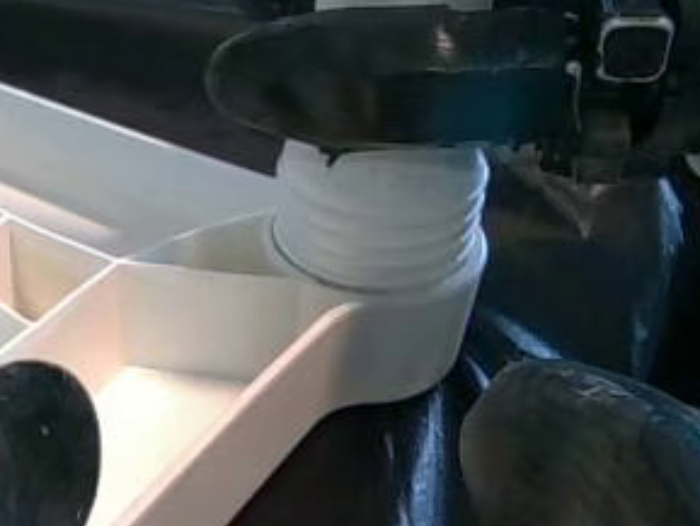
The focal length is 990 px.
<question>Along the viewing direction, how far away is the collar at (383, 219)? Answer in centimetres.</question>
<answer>21.6 centimeters</answer>
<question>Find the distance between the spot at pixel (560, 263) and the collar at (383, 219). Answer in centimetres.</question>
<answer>9.4 centimeters</answer>
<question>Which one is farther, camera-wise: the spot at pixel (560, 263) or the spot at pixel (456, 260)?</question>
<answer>the spot at pixel (560, 263)</answer>
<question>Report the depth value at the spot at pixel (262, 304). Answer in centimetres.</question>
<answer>22.6 centimeters</answer>
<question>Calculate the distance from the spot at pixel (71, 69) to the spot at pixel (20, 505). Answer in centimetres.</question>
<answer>30.3 centimeters</answer>
